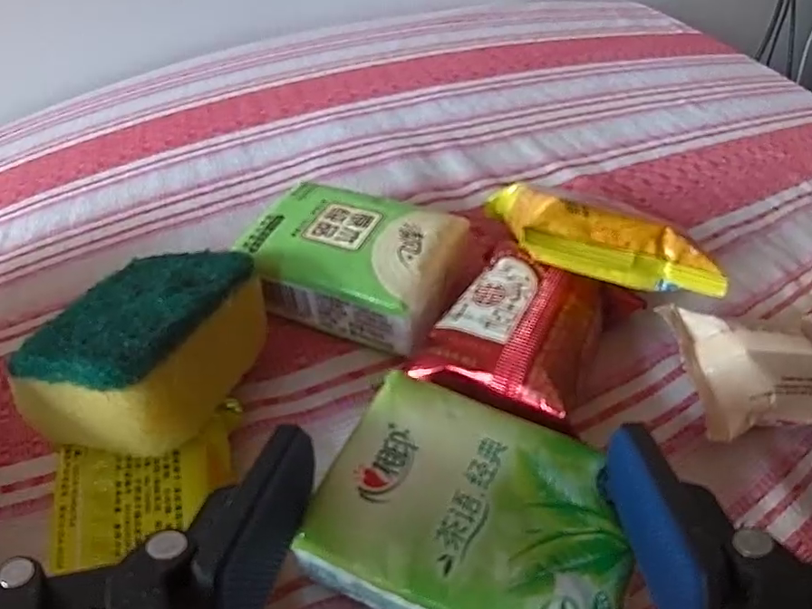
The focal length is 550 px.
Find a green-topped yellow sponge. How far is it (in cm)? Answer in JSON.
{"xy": [149, 351], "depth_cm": 10.5}
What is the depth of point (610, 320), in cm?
17.3
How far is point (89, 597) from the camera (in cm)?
6.0
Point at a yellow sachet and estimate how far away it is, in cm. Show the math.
Position in the image: (618, 248)
Edge pixels: (597, 279), (616, 211)
Span in pixels = √((616 − 597)² + (279 − 211)²) = 71 px
True span ≈ 1.9 cm
Depth = focal length × true span ÷ span in pixels = 550 × 1.9 ÷ 71 = 14.7 cm
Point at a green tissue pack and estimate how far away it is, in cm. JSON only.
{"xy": [462, 518], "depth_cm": 10.5}
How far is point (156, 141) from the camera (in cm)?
26.2
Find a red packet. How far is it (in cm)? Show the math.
Position in the image: (512, 346)
Edge pixels: (452, 306), (588, 357)
Span in pixels = √((588 − 452)² + (357 − 306)²) = 145 px
True span ≈ 4.0 cm
Depth = focal length × true span ÷ span in pixels = 550 × 4.0 ÷ 145 = 15.2 cm
